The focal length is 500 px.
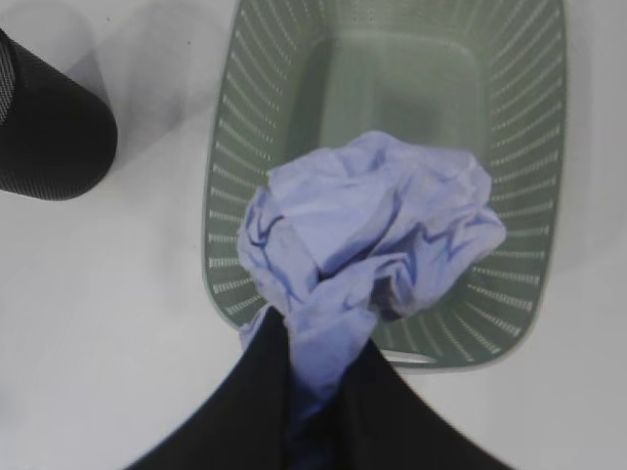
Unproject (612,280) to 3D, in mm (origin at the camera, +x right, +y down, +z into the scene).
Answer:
(175, 26, 299)

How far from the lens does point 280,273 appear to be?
105 mm

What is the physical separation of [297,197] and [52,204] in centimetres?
29.3

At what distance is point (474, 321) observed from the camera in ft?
0.844

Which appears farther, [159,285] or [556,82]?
[159,285]

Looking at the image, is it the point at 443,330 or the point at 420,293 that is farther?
the point at 443,330

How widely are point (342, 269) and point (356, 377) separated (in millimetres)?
23

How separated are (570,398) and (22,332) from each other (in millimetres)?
342

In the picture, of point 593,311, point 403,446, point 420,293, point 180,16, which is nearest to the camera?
point 403,446

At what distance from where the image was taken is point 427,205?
10.4 cm

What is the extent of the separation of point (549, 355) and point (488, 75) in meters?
0.172

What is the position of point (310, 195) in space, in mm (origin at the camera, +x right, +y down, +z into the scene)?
(-1, -8, 103)

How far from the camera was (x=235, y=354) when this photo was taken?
0.318m

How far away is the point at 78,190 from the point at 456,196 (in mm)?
290

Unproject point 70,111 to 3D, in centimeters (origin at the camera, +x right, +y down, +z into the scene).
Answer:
(-13.8, -7.1, 28.6)

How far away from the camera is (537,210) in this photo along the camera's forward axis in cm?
22.8

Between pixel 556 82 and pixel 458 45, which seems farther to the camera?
pixel 458 45

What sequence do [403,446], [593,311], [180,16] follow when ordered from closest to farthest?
[403,446]
[593,311]
[180,16]

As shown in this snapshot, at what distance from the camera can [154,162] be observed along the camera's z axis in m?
0.335

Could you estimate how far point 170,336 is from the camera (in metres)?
0.323

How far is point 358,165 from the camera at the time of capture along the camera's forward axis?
0.333 feet

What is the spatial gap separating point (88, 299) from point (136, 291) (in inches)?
1.28

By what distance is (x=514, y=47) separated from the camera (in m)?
0.275
